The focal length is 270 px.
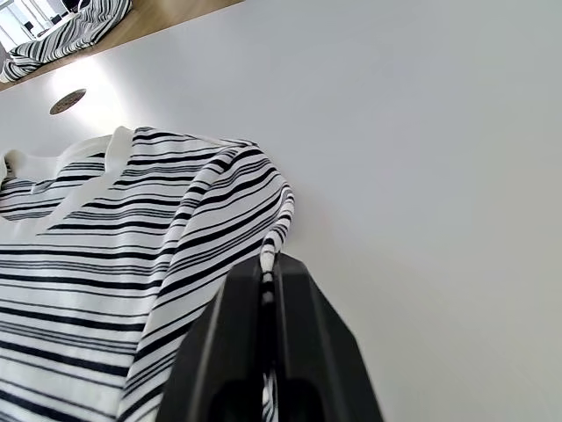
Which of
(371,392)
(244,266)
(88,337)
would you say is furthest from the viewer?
(88,337)

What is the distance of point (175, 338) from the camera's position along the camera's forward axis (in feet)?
0.368

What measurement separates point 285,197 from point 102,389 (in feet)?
0.387

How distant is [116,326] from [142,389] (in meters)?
0.034

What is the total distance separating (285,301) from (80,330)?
116mm

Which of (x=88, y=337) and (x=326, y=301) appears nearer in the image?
(x=326, y=301)

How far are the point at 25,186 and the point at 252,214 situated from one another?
0.215 m

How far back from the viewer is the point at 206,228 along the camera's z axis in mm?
138

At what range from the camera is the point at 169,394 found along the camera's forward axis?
0.053 m

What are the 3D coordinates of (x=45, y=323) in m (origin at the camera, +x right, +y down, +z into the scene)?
(-0.116, 0.047, 0.131)

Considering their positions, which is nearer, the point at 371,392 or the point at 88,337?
the point at 371,392

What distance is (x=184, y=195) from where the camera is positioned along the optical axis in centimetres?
15.7

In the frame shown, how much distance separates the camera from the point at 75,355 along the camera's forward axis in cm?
12.0

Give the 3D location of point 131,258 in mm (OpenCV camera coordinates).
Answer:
(-79, 16, 142)

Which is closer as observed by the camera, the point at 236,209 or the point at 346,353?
the point at 346,353

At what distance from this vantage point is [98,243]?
152mm

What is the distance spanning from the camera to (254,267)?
8.1cm

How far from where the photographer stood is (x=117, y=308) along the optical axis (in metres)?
0.129

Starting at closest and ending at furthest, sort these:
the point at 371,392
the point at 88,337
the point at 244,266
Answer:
the point at 371,392
the point at 244,266
the point at 88,337

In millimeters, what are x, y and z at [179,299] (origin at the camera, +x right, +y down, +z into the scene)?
(-45, 32, 121)

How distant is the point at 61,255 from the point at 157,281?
0.071 m

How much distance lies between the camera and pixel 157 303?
12.2cm

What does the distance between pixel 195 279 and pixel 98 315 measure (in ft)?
0.167
